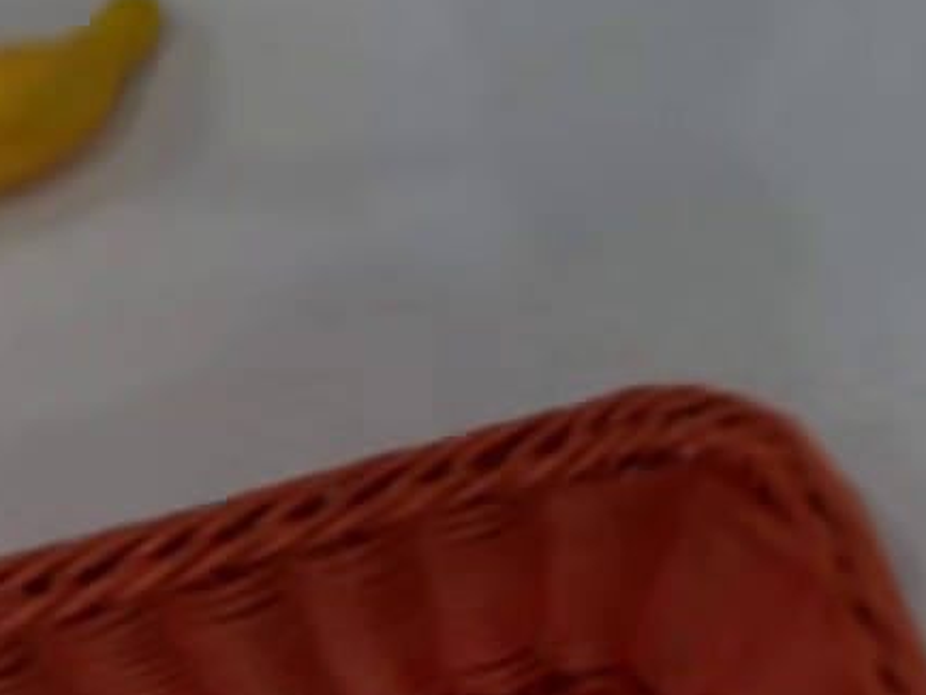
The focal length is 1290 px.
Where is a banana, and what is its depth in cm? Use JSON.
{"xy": [39, 99], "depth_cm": 38.7}
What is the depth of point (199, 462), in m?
0.365
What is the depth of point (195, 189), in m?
0.400
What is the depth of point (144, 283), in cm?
38.6
